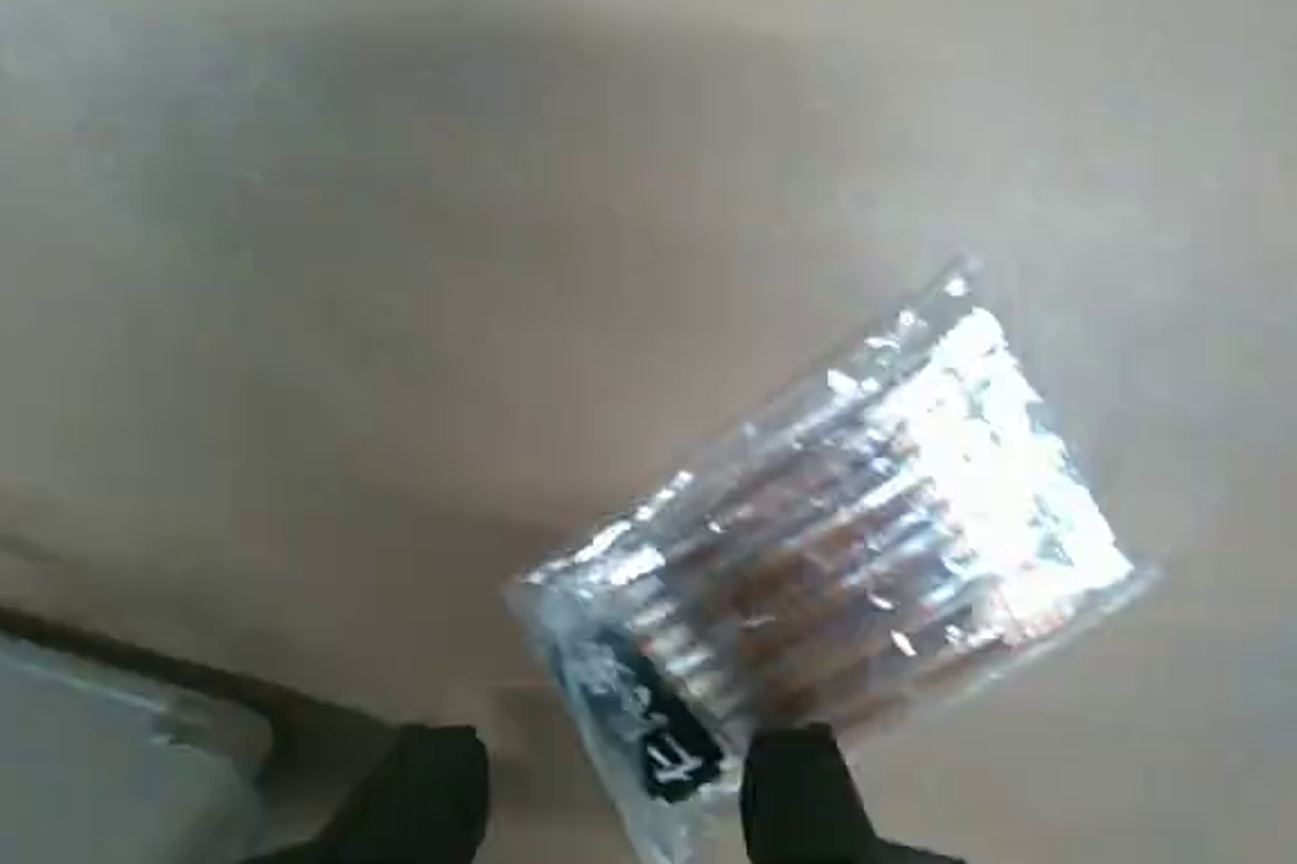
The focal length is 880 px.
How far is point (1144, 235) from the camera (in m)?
0.150
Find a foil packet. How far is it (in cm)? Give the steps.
Location: (887, 538)
Opposite edges: (575, 719), (1052, 427)
Apparent span = √((1052 − 575)² + (719 − 427)²) = 559 px
Physical span ≈ 10.9 cm
Distance from the camera = focal length × physical span ÷ apparent span = 880 × 10.9 ÷ 559 = 17.2 cm
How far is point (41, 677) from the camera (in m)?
0.162
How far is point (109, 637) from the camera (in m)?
0.175
